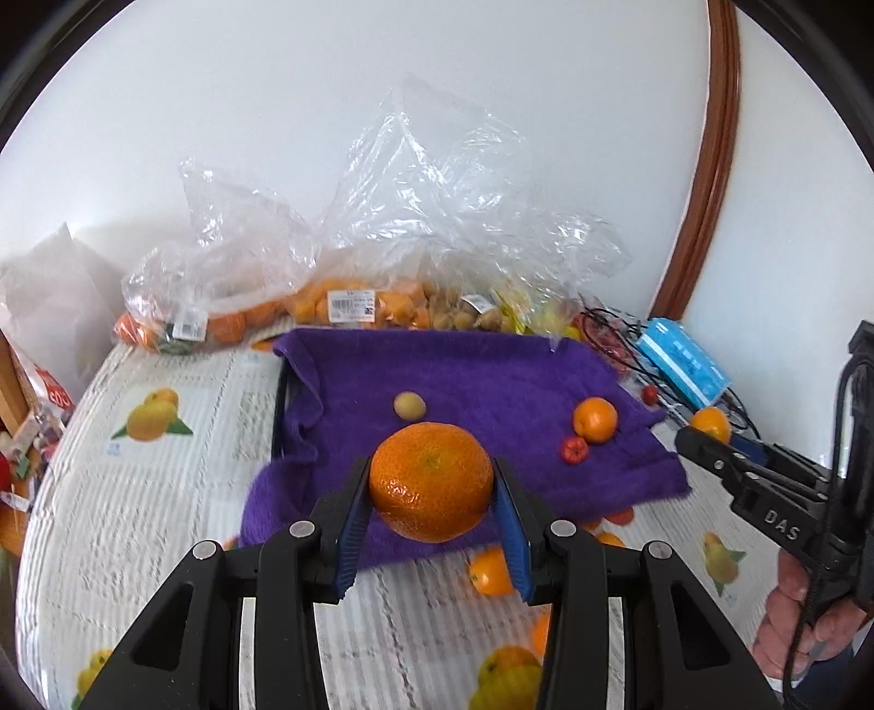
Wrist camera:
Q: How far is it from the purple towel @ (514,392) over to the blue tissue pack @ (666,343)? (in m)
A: 0.278
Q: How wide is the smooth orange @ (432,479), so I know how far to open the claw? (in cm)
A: 3.9
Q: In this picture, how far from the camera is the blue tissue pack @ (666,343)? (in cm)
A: 40.7
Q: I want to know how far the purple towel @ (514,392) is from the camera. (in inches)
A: 13.4
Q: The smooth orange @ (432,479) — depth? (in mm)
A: 97
